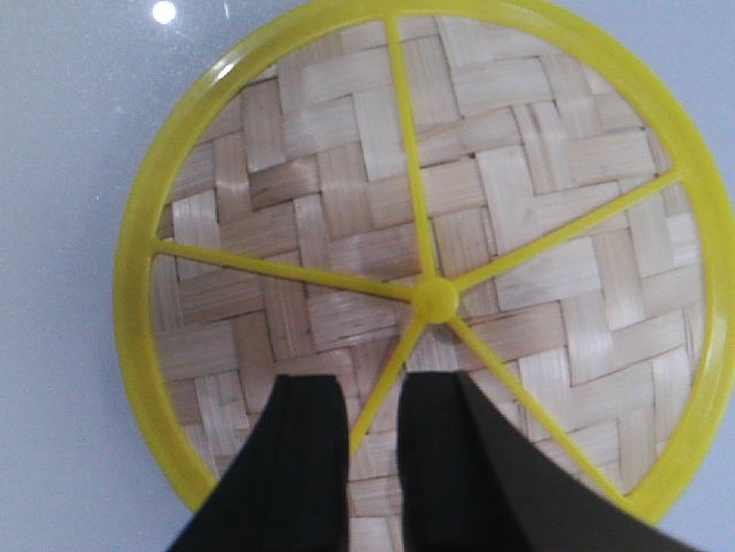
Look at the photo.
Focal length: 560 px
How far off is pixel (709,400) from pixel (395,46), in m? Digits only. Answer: 0.160
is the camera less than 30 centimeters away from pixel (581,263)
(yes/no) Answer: Yes.
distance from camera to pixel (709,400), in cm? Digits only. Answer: 19.4
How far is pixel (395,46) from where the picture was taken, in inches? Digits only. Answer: 7.6
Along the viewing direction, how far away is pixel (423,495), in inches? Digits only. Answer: 3.3
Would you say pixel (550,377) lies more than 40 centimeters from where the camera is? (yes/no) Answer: No.
